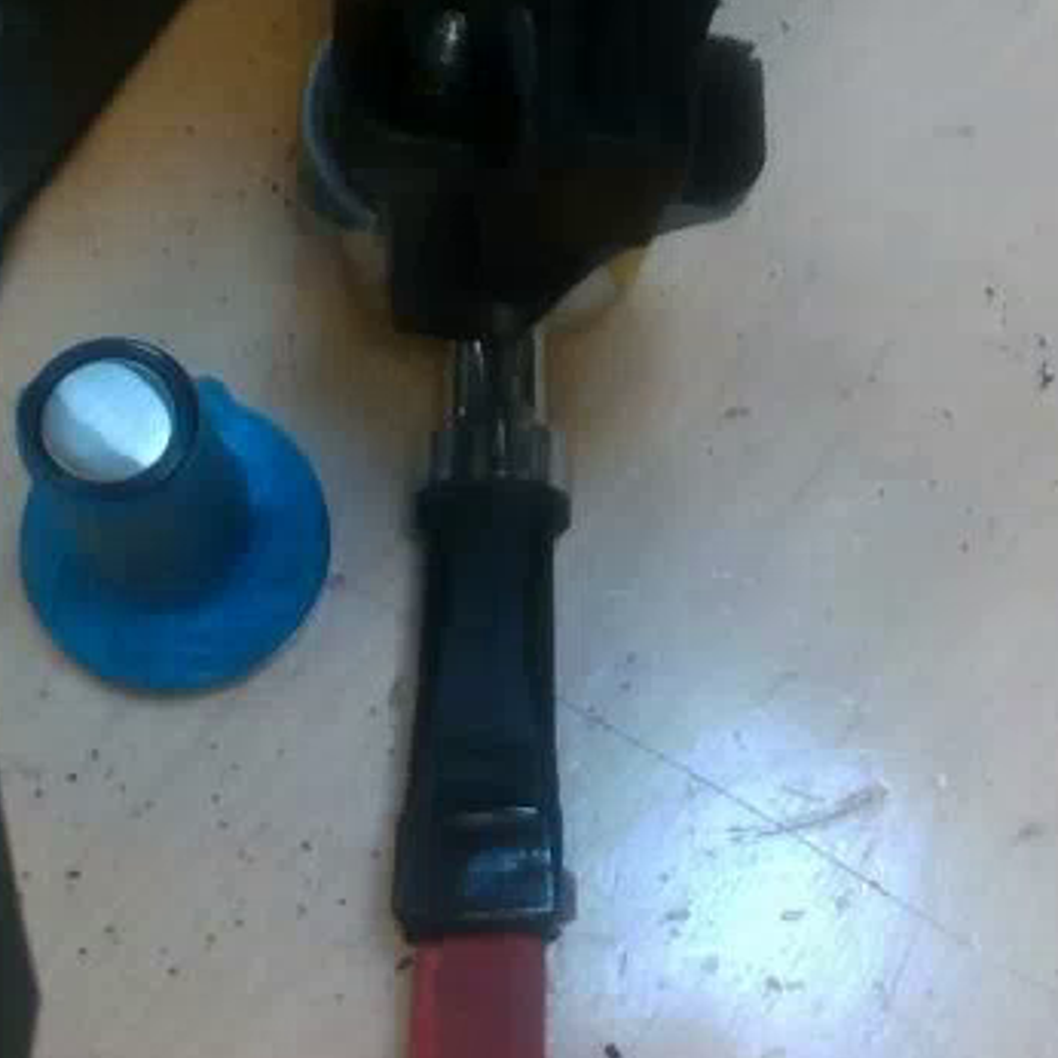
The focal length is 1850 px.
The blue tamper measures 5 cm across.
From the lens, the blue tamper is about 26 cm away.
